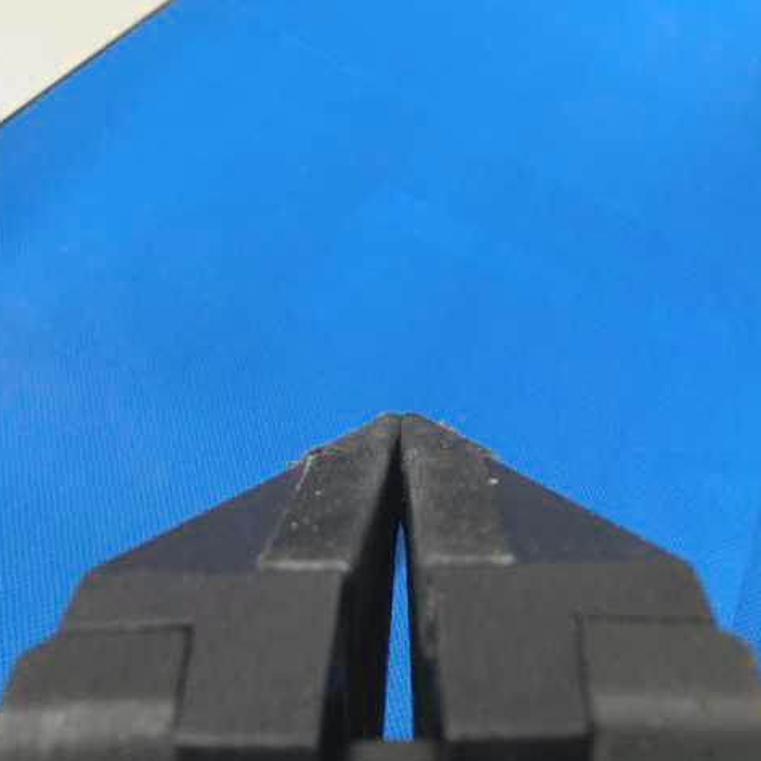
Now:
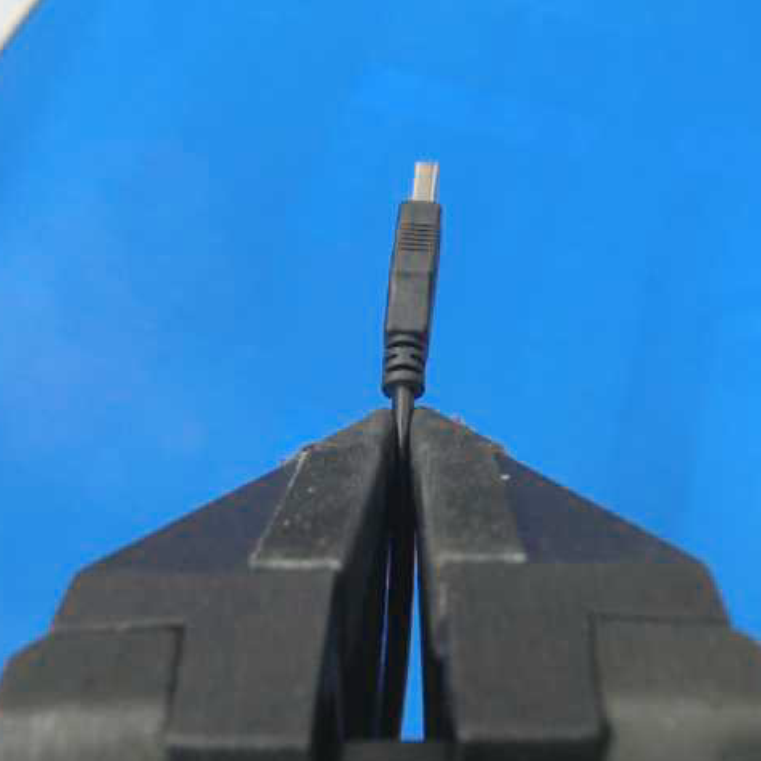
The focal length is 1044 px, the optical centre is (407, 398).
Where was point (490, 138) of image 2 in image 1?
[484, 267]
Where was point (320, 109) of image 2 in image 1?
[332, 207]
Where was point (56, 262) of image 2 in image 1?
[51, 281]
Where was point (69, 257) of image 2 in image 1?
[64, 280]
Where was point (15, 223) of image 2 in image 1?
[19, 239]
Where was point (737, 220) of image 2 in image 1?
[698, 386]
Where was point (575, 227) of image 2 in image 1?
[549, 359]
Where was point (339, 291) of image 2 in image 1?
[317, 366]
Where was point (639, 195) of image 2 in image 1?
[612, 344]
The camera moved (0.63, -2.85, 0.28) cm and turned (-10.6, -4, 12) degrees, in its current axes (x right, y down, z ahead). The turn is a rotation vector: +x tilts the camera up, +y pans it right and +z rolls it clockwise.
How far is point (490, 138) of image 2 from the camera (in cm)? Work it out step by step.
In image 1: (484, 267)
Lens distortion: small
With the camera's turn undone = (484, 267) rotated by (10.6, 4, -12) degrees = (511, 42)
Disparity in y = 42 - 138 = -96 px
Pixels from centre = 42 - 398 = -356 px
Depth = (focal length * move down - pixels from centre * move ahead) / disparity = (1044 * (-2.85) - (-356) * 0.28) / (-96) = (-2975.4 - (-99.68)) / (-96) = -2875.72 / (-96) = 30.0 cm
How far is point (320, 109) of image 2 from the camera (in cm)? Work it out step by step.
In image 1: (332, 207)
Lens distortion: small
With the camera's turn undone = (332, 207) rotated by (10.6, 4, -12) degrees = (342, 14)
Disparity in y = 14 - 109 = -95 px
Pixels from centre = 14 - 398 = -384 px
Depth = (focal length * move down - pixels from centre * move ahead) / disparity = (1044 * (-2.85) - (-384) * 0.28) / (-95) = (-2975.4 - (-107.52)) / (-95) = -2867.88 / (-95) = 30.2 cm
